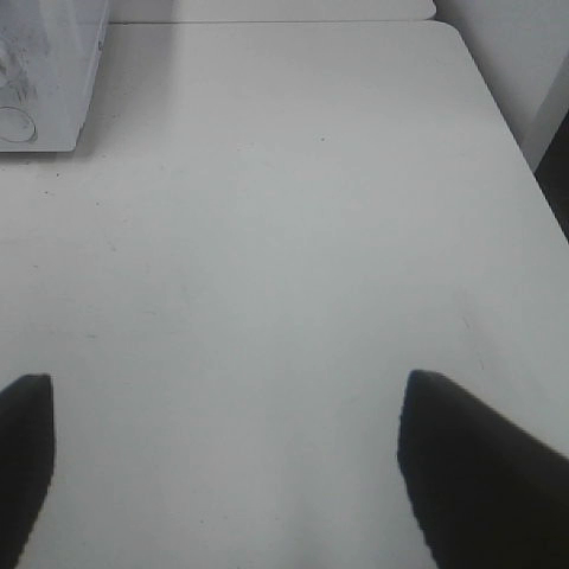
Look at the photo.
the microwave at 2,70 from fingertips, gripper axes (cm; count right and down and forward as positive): (-15.6, -4.8, 35.8)
